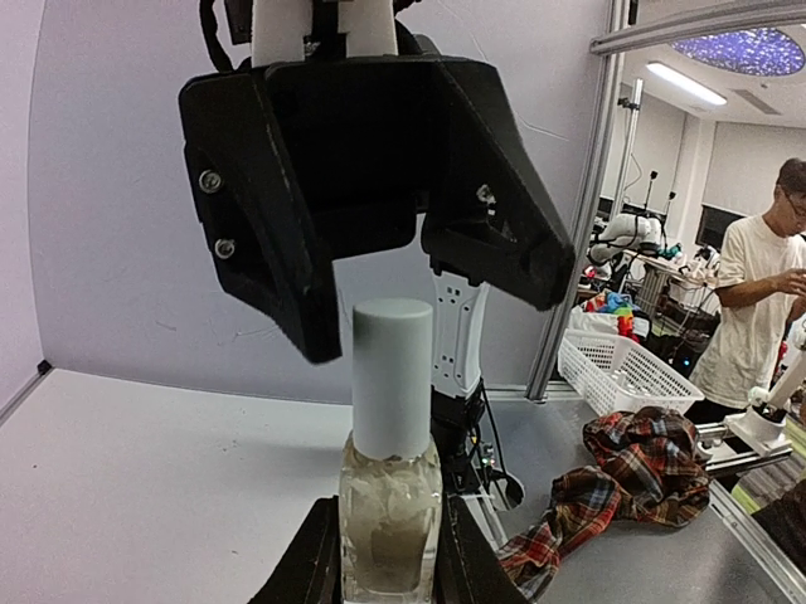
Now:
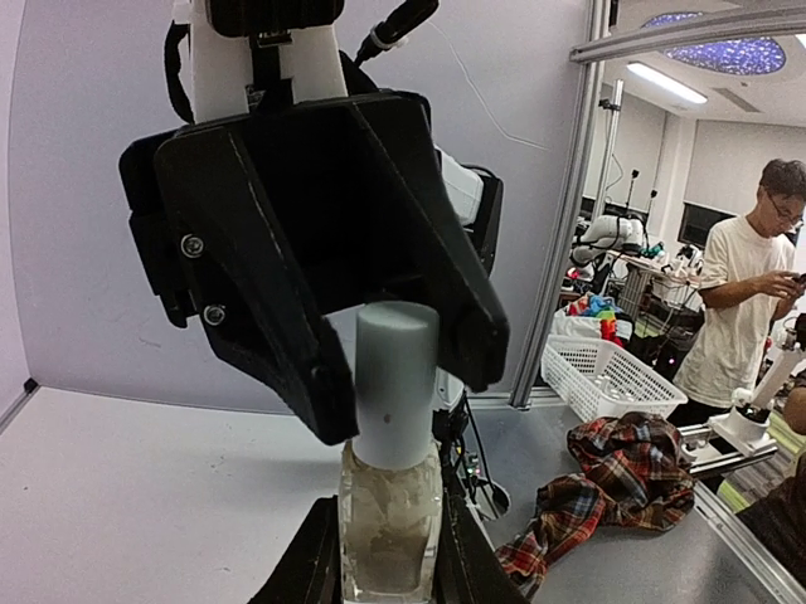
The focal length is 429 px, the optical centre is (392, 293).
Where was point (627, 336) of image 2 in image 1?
[644, 334]
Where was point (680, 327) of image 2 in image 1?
[696, 330]
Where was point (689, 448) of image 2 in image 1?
[705, 446]
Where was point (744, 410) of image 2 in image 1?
[761, 410]
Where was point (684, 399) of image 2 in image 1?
[701, 396]
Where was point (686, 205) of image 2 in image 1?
[705, 208]
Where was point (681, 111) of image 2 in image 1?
[701, 112]
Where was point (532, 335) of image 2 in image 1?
[548, 329]
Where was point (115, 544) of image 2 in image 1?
[122, 523]
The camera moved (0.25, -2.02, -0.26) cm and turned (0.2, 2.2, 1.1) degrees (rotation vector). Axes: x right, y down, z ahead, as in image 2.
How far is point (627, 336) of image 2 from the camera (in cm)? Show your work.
In image 1: (644, 334)
Lens distortion: too large to triangulate
Estimated depth ≈ 123.2 cm
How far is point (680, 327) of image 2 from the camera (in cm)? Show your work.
In image 1: (696, 330)
Lens distortion: too large to triangulate
Estimated depth ≈ 292.9 cm
